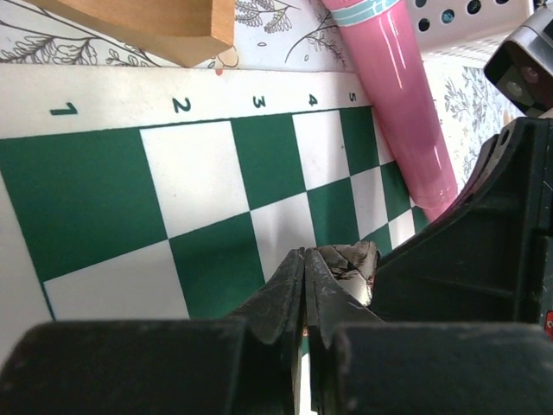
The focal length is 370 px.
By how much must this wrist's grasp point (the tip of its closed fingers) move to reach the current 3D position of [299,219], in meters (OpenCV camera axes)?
(0.000, -0.015, 0.025)

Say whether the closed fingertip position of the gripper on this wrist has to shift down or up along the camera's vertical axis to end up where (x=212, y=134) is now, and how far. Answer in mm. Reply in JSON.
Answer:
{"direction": "up", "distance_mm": 47}

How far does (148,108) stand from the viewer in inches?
4.86

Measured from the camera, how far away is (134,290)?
119 mm

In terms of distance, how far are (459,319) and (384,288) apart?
3.6cm

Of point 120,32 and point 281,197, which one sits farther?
point 281,197

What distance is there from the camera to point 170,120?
12.9 centimetres

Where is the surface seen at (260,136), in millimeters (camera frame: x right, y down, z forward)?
(-6, -30, 158)

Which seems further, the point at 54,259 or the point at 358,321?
the point at 54,259

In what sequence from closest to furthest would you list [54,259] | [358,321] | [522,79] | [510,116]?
[358,321] < [54,259] < [522,79] < [510,116]

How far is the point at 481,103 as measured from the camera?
0.405 m

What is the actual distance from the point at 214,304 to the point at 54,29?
98 millimetres

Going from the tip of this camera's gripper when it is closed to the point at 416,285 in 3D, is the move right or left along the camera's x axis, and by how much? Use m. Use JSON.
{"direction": "right", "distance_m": 0.054}

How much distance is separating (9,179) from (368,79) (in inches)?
6.66

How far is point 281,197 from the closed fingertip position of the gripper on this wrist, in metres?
0.031

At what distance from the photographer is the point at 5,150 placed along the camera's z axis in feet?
0.319

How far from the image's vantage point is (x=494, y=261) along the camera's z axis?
15.8 centimetres

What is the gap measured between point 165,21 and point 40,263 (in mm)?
76

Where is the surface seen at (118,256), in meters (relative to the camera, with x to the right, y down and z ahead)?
(-0.047, 0.015, 0.116)

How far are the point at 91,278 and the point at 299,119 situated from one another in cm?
11.1

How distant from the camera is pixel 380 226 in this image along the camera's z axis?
0.228 meters

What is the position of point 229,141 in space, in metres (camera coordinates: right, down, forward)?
(-0.018, -0.026, 0.146)

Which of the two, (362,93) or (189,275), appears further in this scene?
(362,93)

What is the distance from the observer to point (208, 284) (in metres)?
0.137

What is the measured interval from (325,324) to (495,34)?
217mm

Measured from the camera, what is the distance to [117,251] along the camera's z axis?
115 mm

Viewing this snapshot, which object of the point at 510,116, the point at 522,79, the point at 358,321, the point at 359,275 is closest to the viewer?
the point at 358,321
